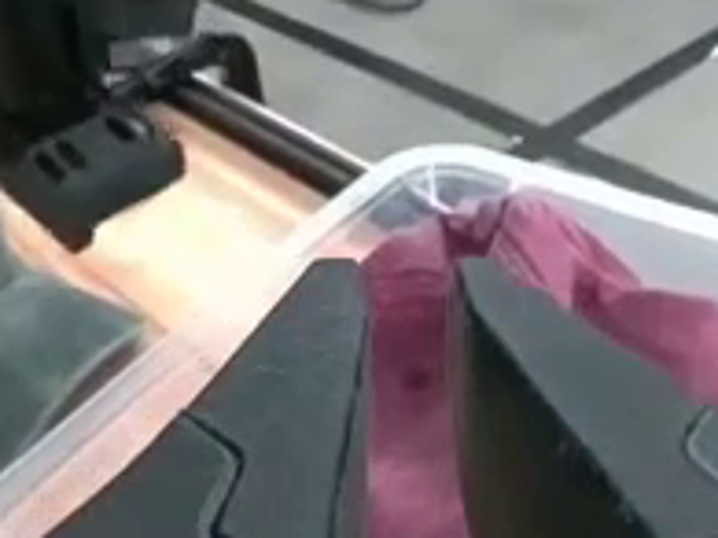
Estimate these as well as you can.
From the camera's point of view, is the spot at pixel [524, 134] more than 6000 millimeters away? No.
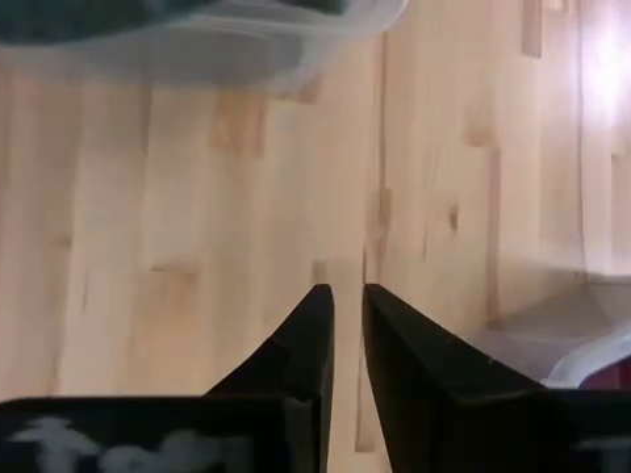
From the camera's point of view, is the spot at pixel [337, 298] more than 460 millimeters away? No.
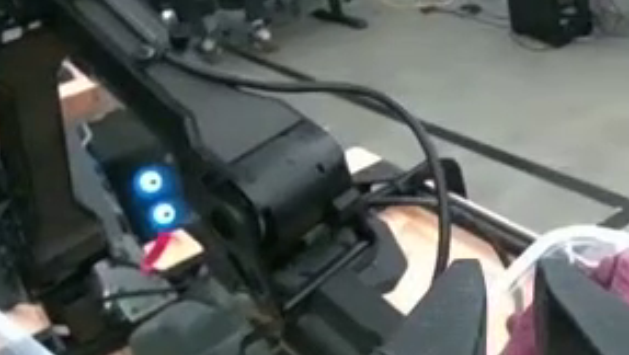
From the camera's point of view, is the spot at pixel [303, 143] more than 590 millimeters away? No.
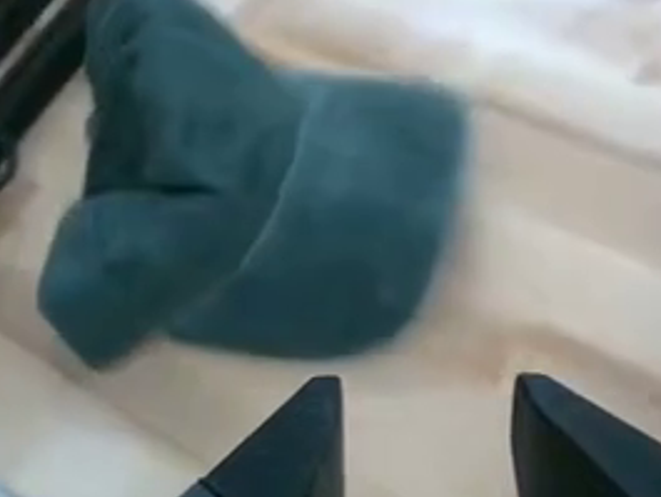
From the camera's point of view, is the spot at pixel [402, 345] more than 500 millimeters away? No.
